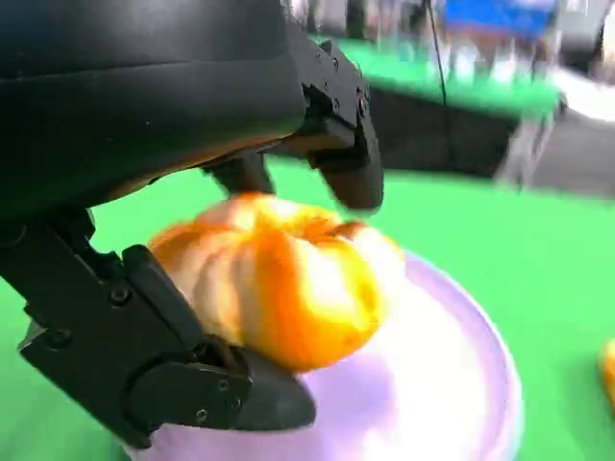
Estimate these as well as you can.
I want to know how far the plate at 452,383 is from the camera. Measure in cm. approx. 18.9cm
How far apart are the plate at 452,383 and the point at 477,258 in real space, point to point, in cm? approx. 16.0cm
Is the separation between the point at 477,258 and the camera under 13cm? no
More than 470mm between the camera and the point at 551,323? no
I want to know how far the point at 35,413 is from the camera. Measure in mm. approx. 160mm
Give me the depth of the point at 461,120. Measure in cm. approx. 82.0cm
